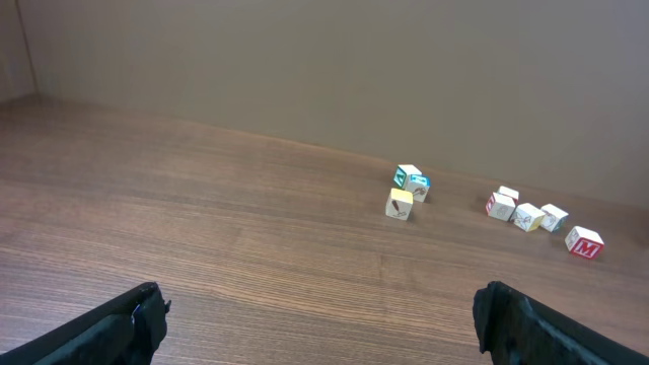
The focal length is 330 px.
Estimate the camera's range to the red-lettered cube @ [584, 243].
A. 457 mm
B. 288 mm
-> A
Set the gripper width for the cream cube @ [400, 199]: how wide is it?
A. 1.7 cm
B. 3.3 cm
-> B
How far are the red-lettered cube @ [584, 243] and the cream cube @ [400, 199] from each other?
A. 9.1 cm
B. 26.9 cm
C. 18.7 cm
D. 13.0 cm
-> B
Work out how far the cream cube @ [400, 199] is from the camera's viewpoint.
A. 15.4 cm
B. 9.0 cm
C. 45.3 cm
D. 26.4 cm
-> C
